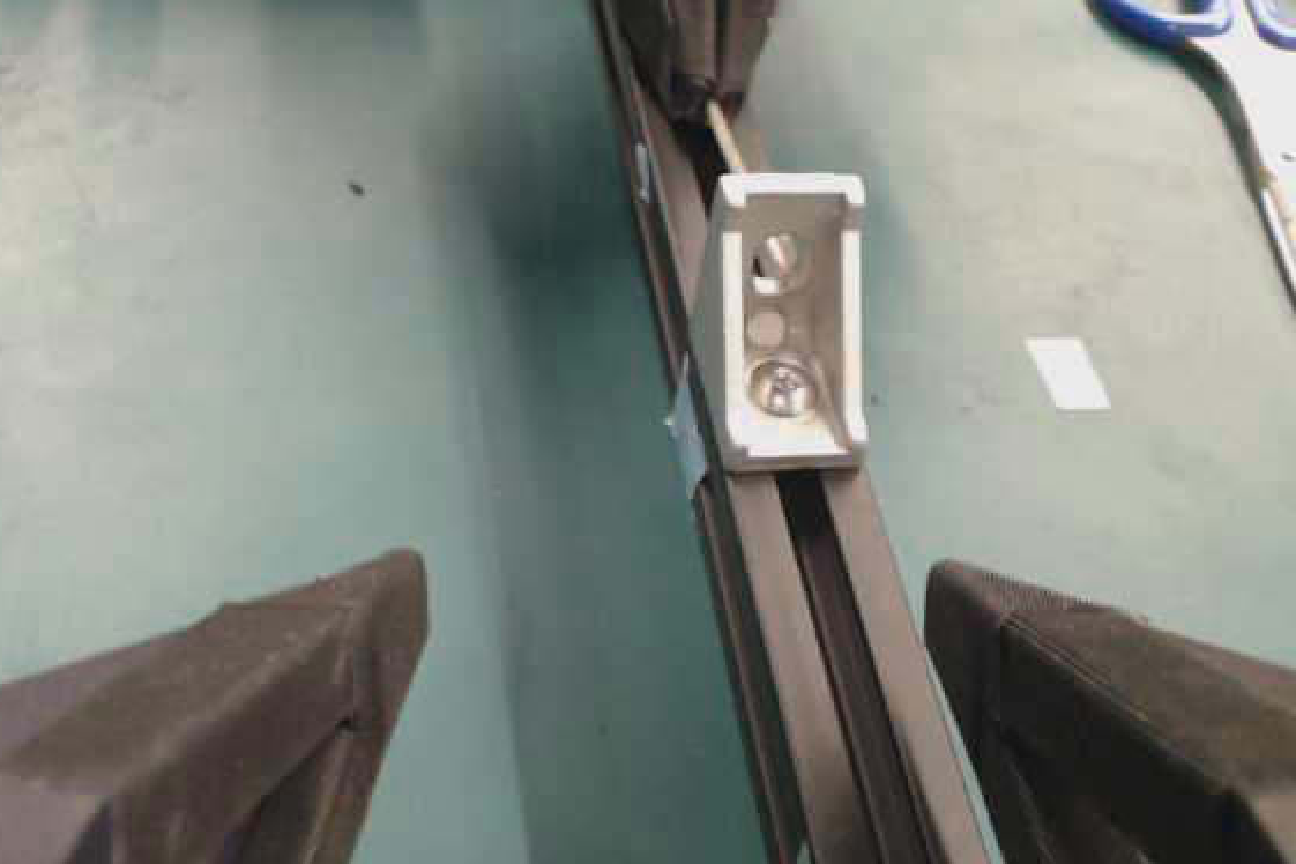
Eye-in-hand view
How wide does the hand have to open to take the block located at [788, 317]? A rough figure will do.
About 2 centimeters.
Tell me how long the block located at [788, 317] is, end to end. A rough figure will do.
About 4 centimeters.
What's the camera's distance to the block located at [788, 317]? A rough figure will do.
About 20 centimeters.
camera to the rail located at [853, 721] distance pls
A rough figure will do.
About 17 centimeters.
